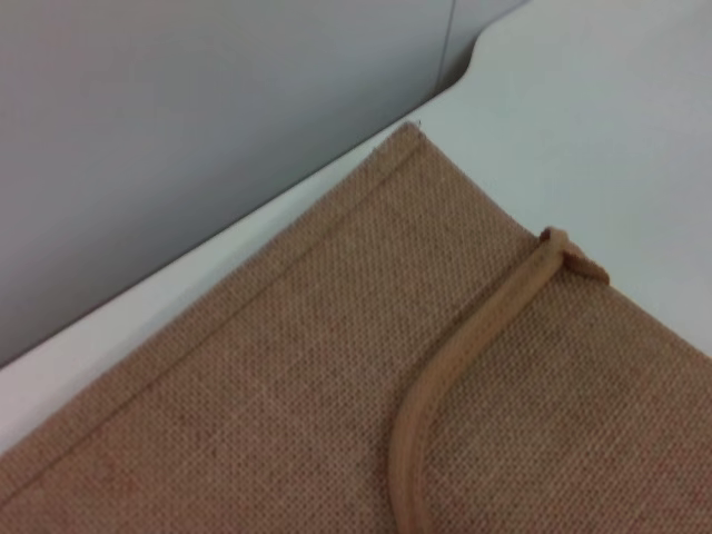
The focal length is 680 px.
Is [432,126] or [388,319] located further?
[432,126]

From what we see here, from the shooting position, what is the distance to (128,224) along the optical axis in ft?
1.087

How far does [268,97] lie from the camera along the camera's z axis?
33.6 cm

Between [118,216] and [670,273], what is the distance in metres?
0.263

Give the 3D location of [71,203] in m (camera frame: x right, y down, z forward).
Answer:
(-0.121, -0.029, 0.299)

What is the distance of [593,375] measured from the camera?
29.1 cm

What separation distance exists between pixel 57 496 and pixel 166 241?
0.477 feet

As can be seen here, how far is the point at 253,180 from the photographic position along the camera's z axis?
1.228 ft

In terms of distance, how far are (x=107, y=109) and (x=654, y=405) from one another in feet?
0.837

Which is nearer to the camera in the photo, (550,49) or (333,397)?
(333,397)

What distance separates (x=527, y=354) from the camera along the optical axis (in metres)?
0.294

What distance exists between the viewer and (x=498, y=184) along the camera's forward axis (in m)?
0.353

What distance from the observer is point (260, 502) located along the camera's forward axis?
25.6 cm

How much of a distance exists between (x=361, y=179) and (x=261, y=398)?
0.117 metres

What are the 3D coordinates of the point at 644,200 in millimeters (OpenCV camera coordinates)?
(151, -35, 349)

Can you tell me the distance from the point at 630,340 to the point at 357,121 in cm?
19.9

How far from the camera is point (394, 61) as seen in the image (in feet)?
1.276

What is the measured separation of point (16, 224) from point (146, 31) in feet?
0.320

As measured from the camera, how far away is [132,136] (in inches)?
11.62

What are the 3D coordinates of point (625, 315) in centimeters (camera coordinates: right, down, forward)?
(12.4, 2.0, 30.6)
